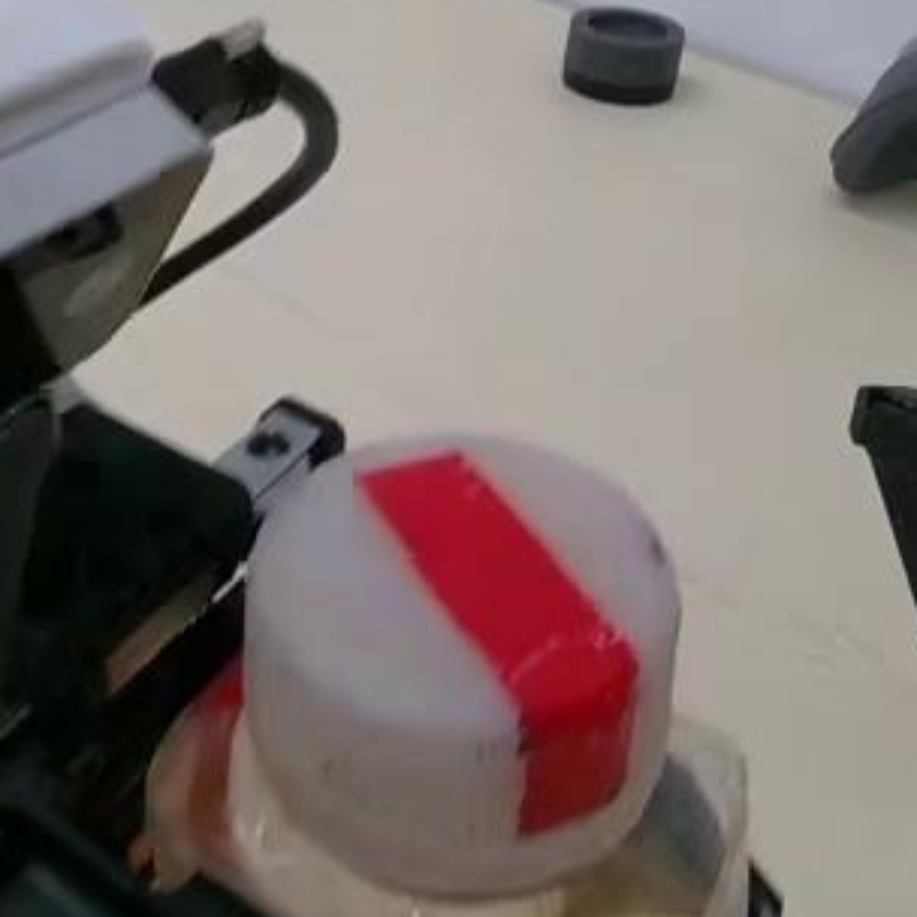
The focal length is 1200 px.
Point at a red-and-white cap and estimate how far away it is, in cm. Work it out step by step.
Position in the image: (463, 604)
Endpoints: (461, 438), (461, 894)
Span in pixels = 894 - 438 = 456 px
True span ≈ 4.1 cm
Depth = focal length · true span / span in pixels = 1200 · 4.1 / 456 = 10.8 cm
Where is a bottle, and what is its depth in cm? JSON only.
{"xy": [444, 770], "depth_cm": 9.3}
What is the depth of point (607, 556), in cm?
10.5
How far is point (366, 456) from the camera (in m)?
0.119
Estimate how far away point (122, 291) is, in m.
0.147
